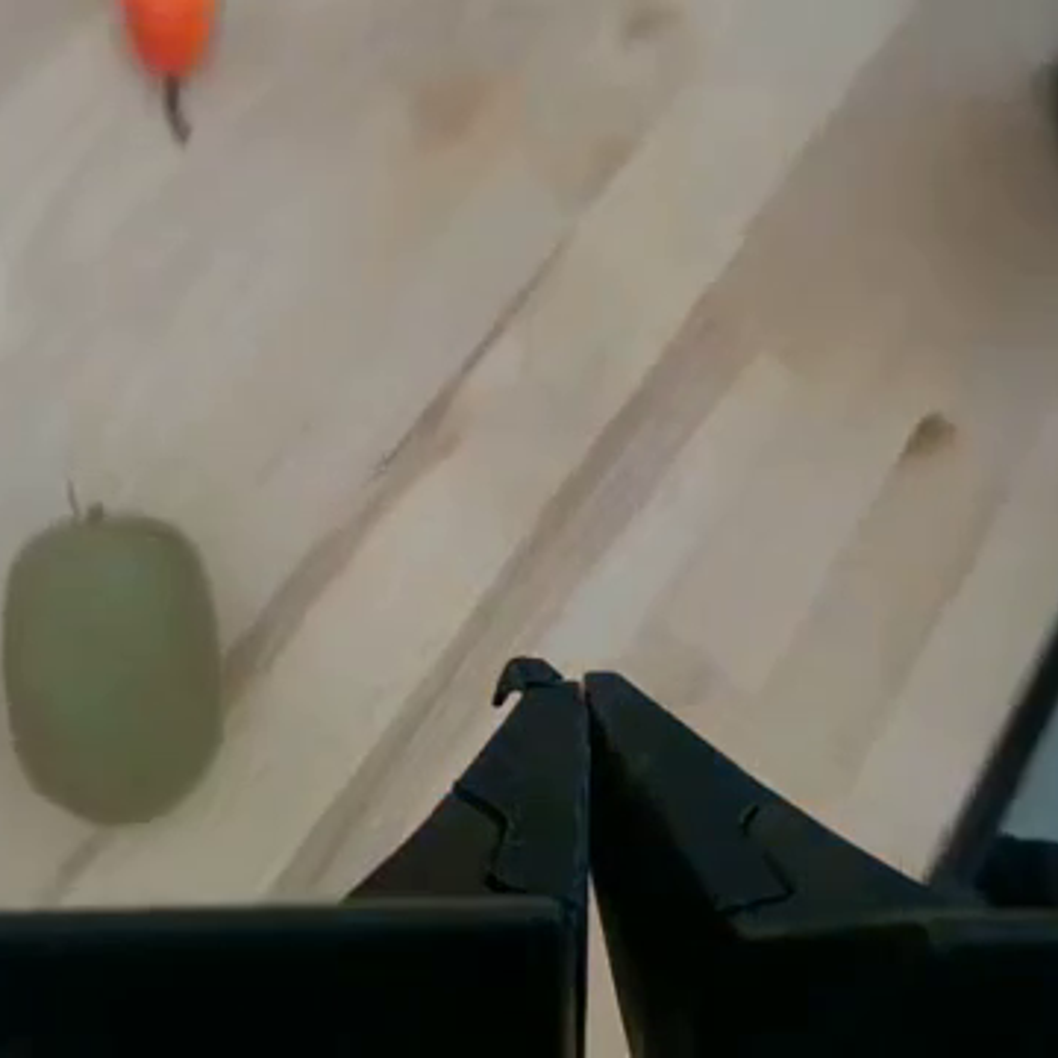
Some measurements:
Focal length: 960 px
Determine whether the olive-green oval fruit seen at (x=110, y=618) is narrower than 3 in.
Yep.
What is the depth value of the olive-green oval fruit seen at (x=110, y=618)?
About 20.0 cm.
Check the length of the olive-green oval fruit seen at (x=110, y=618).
About 6.6 cm.
